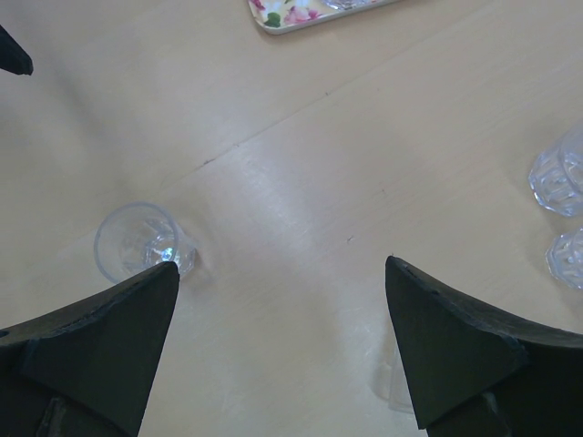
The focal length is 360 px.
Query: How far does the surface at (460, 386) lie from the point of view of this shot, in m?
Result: Depth: 0.083 m.
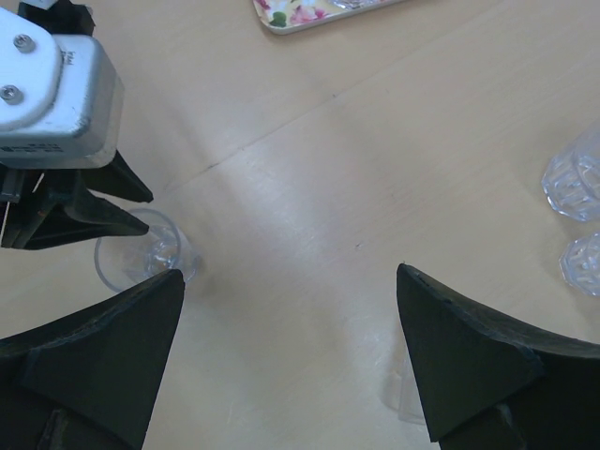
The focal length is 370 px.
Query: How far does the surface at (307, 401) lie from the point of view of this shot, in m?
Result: Depth: 0.303 m.
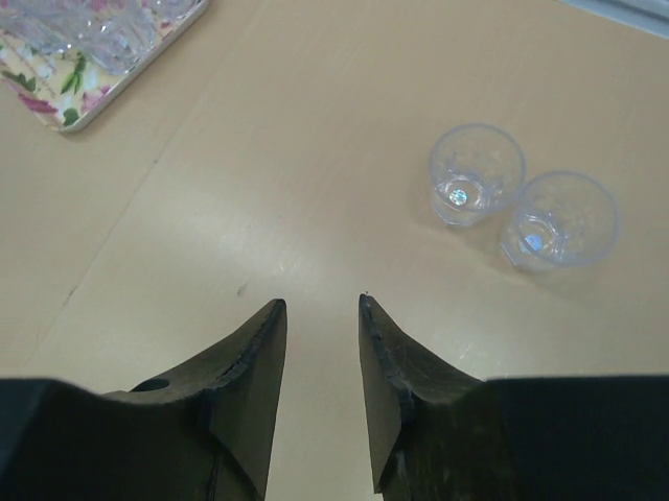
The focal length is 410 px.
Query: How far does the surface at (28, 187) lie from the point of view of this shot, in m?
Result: Depth: 0.397 m.
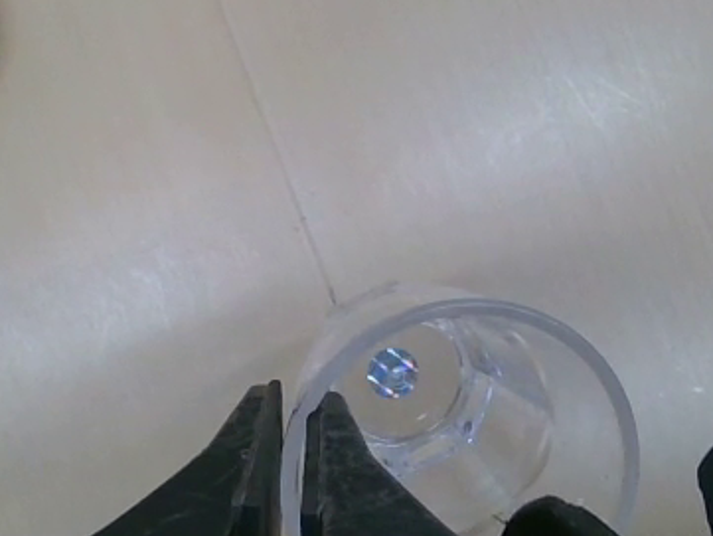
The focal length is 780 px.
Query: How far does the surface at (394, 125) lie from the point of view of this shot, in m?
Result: Depth: 0.287 m.
